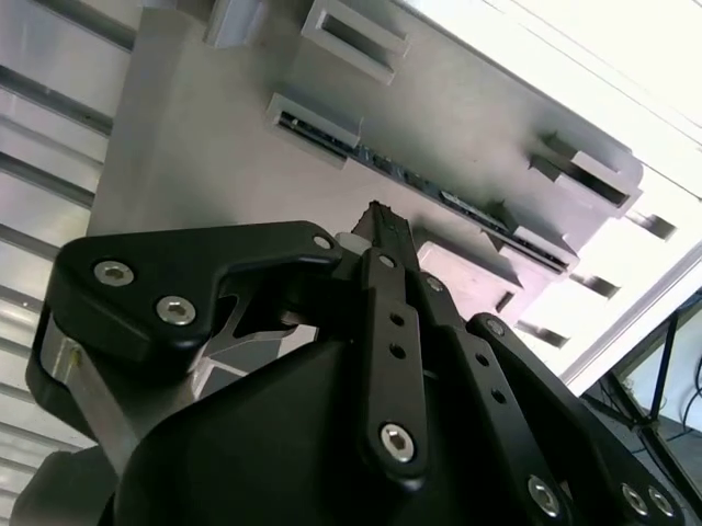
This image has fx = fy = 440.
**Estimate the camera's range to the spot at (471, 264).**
about 203 millimetres

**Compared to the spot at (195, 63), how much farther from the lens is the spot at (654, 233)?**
about 41 millimetres

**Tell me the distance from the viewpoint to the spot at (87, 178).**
about 205 millimetres

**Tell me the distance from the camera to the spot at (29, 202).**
about 212 millimetres

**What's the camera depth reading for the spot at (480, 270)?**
about 204 millimetres

